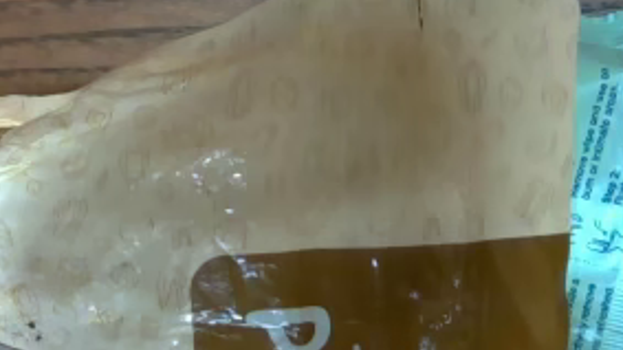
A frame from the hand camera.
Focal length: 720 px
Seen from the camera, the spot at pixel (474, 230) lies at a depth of 11.8 cm.
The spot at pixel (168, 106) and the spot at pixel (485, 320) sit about 6.3 cm from each other.
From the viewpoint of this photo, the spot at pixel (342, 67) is 11.4 cm away.
